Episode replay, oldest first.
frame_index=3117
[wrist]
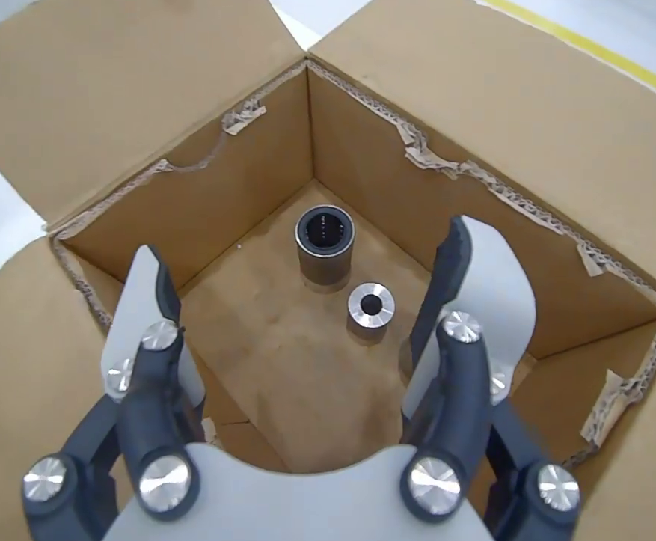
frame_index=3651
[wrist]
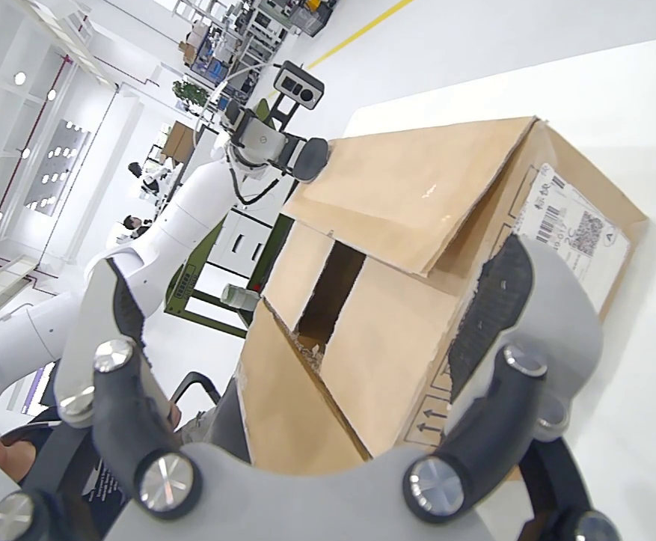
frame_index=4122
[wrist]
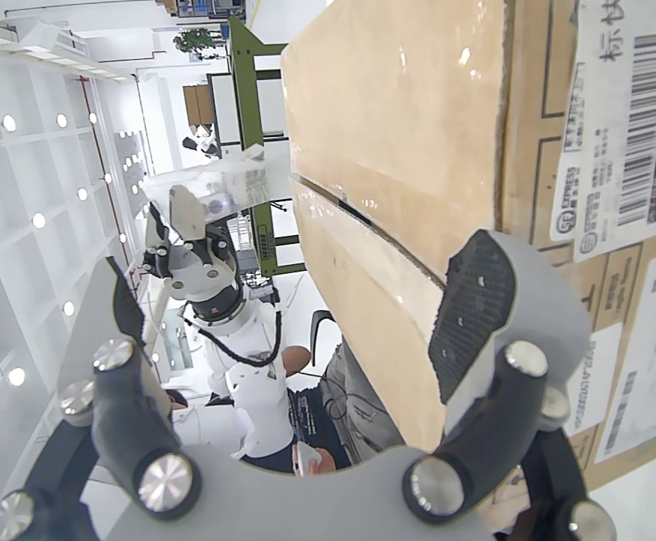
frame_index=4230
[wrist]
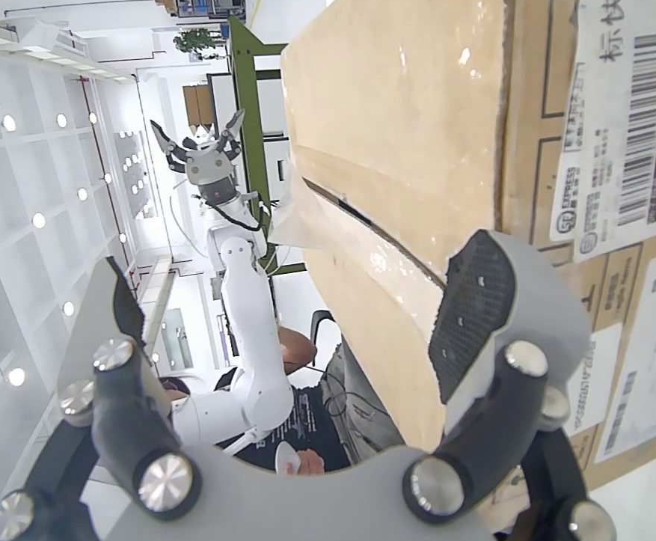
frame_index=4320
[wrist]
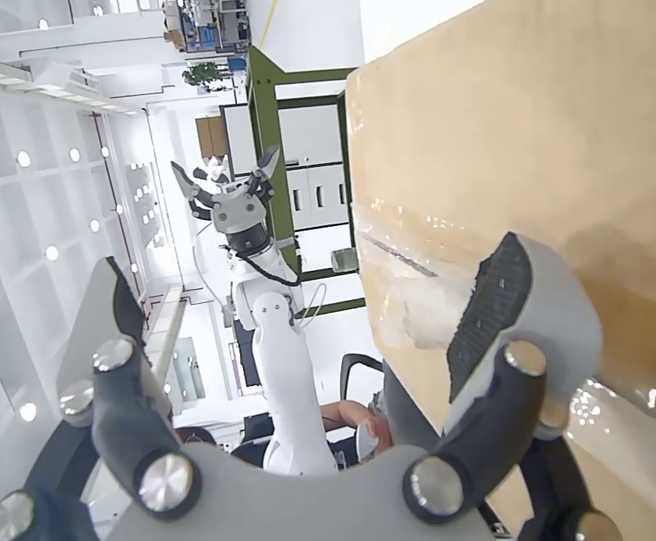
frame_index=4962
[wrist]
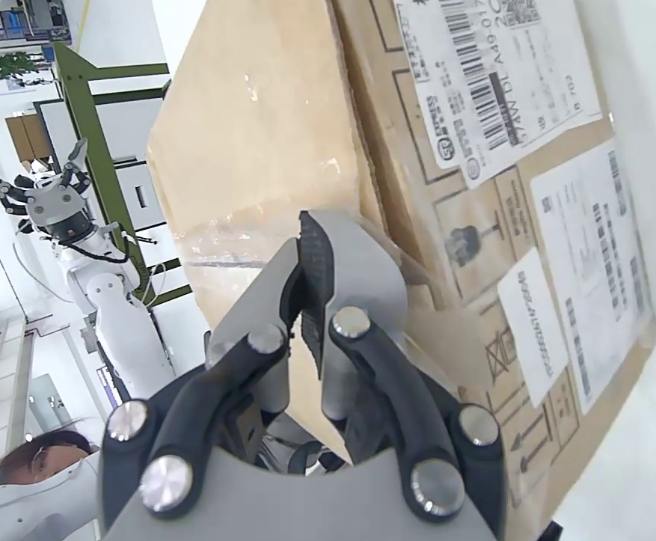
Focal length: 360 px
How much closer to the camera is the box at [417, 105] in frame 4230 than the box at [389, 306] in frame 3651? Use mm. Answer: 135 mm
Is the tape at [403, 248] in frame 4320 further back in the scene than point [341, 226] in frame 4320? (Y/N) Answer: N
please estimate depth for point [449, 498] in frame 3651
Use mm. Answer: 56 mm
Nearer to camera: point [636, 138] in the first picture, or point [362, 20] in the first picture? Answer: point [636, 138] in the first picture
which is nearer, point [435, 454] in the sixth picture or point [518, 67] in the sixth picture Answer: point [435, 454] in the sixth picture
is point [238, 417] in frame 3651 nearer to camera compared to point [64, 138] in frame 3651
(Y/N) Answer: Y
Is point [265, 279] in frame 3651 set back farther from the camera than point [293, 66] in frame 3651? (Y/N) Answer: Y
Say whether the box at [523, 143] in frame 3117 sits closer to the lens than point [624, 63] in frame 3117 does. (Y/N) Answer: Y
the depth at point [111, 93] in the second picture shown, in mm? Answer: 5799 mm
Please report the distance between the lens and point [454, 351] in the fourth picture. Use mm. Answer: 90 mm
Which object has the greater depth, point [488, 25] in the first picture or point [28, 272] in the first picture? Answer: point [488, 25] in the first picture
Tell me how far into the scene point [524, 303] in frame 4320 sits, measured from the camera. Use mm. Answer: 77 mm
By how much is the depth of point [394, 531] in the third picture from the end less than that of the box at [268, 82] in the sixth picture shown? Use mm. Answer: 65 mm
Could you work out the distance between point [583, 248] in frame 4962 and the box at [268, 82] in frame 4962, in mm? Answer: 147 mm
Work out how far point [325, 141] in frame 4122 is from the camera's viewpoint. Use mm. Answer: 242 mm
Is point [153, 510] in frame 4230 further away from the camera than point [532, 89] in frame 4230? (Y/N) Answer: N
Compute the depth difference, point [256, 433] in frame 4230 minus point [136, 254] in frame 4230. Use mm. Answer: -6127 mm
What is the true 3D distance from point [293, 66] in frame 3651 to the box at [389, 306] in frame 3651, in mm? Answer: 370 mm
